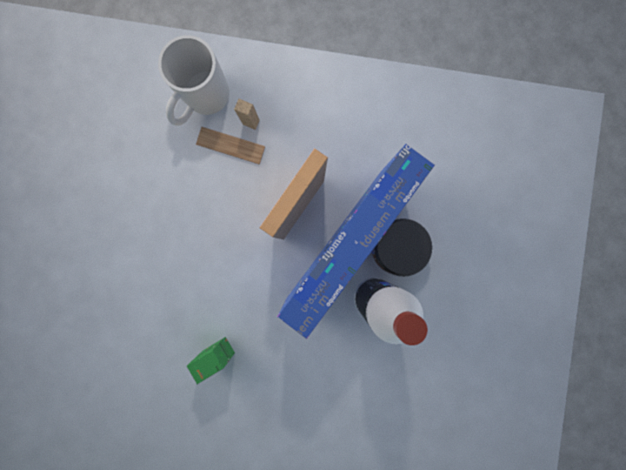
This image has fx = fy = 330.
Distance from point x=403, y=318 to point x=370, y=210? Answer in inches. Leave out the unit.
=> 4.9
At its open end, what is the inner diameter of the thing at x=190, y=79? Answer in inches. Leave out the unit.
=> 2.7
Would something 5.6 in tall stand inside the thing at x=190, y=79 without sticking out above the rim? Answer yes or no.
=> no
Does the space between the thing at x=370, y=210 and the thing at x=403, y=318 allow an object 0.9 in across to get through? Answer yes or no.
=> yes
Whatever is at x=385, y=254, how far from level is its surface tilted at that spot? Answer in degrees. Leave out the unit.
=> 0
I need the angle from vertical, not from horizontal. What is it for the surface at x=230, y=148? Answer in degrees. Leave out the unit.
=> 90
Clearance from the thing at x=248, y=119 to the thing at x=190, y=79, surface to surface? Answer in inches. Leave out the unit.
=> 1.4
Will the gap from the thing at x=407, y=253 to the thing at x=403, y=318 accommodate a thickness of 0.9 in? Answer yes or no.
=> no
